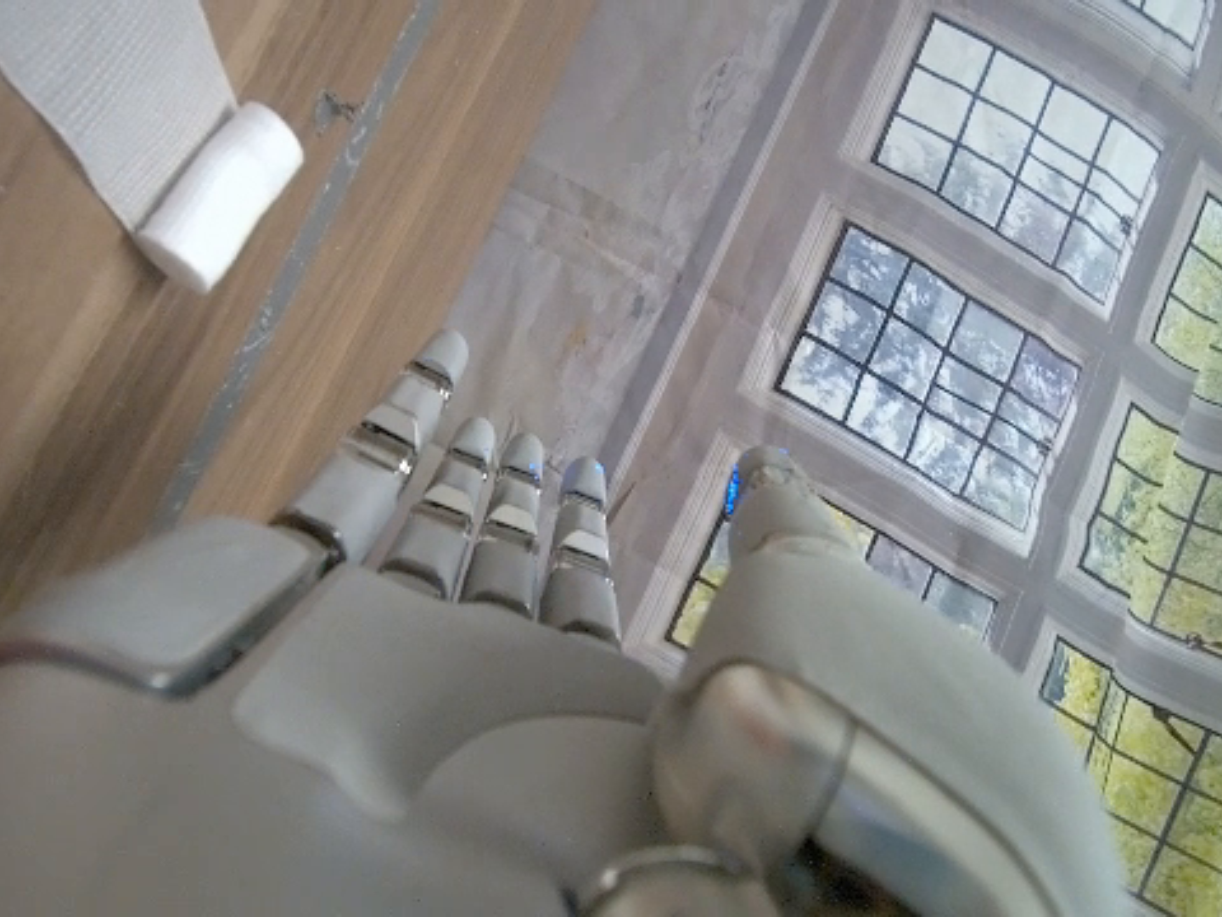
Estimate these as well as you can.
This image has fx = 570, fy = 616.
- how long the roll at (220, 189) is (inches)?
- About 2.2 inches.
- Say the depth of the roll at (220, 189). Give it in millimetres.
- The depth is 167 millimetres.
